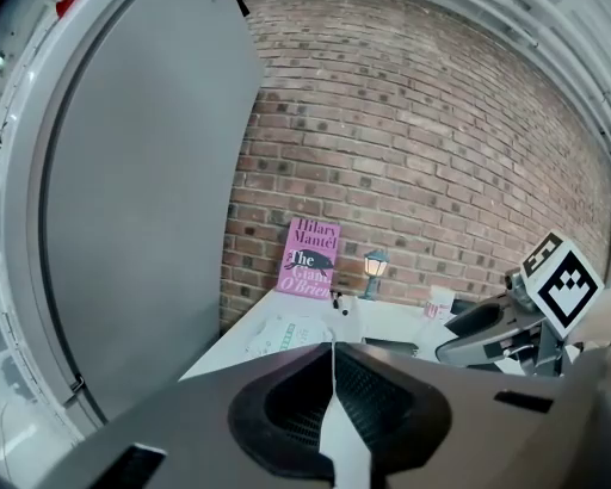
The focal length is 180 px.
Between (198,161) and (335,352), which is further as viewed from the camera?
(198,161)

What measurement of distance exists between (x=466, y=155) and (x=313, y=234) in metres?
0.681

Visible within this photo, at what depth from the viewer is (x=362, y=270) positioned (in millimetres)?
604

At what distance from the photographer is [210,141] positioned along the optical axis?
416 mm

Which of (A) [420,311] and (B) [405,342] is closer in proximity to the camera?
(B) [405,342]

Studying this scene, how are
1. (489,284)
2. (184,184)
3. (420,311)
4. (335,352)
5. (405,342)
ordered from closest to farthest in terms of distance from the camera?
(335,352), (405,342), (420,311), (184,184), (489,284)

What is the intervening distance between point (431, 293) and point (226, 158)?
2.098 feet

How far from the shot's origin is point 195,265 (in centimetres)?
46.3

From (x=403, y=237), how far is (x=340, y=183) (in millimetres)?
293

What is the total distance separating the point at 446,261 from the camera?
55.7 cm

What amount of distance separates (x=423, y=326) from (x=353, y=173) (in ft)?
1.660

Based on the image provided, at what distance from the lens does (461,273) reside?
550mm

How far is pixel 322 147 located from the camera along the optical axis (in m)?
0.587

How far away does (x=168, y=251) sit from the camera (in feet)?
1.186

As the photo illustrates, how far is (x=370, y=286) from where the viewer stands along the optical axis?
52.8cm

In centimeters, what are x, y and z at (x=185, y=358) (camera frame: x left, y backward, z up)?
(35.7, -42.5, -31.9)

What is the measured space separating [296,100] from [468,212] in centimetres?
78.0

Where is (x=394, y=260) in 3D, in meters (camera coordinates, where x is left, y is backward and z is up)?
(-0.313, -0.586, -0.055)

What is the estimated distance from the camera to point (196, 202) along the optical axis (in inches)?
16.82

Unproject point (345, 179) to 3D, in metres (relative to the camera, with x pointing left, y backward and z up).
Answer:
(-0.132, -0.587, 0.223)

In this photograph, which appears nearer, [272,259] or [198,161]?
[198,161]

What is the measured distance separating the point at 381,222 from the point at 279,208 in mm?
353

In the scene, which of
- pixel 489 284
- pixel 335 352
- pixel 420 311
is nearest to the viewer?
pixel 335 352
